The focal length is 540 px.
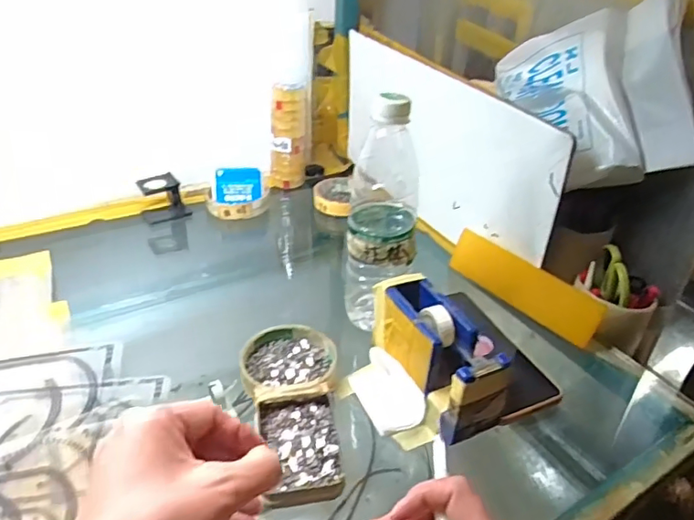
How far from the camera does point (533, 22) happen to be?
689mm

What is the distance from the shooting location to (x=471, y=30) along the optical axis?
2.657 ft

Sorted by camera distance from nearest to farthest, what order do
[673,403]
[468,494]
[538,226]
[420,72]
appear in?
[468,494]
[673,403]
[538,226]
[420,72]

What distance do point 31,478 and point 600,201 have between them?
602 millimetres

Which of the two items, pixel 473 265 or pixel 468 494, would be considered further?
pixel 473 265

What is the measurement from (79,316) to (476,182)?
0.605m

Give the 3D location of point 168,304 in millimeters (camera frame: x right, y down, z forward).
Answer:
(-275, 69, 863)

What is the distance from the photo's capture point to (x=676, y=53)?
48.7 centimetres

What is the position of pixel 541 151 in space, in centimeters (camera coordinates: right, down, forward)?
(19.5, -10.8, 52.9)

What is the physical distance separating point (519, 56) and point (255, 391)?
0.490 m

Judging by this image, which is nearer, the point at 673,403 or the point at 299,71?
the point at 673,403

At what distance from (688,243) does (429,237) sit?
0.303 m

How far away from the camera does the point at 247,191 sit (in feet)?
2.445

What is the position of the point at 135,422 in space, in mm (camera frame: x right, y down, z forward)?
(-101, 79, 270)

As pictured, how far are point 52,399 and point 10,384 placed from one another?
4.3cm

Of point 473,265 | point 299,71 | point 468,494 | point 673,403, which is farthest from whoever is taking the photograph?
point 299,71

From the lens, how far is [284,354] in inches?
19.86

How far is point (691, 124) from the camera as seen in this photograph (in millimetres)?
501

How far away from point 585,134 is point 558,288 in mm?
161

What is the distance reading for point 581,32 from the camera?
0.560m

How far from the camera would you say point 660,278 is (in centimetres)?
58.4

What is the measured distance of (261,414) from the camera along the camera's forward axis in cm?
44.7
